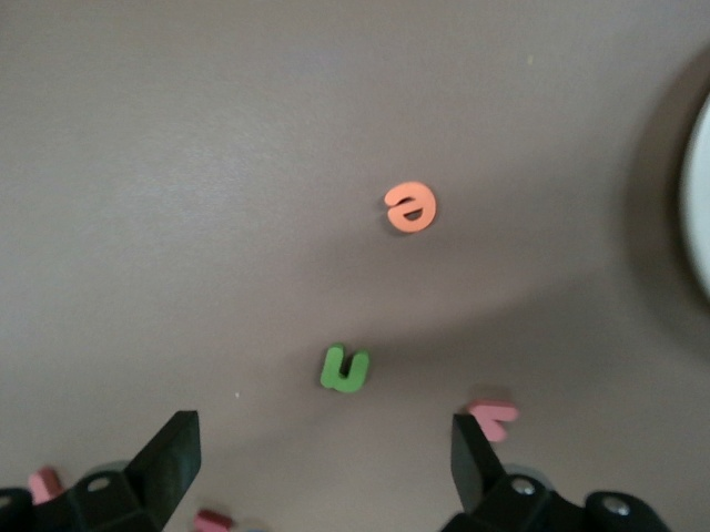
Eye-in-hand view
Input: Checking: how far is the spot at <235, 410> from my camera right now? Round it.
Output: 10 inches.
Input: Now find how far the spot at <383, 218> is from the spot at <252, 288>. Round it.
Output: 3 inches.
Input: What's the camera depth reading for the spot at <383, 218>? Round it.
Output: 9 inches.
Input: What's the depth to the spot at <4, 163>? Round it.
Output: 9 inches.
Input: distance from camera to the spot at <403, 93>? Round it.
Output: 9 inches.
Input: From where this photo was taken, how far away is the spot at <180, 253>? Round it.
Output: 9 inches.
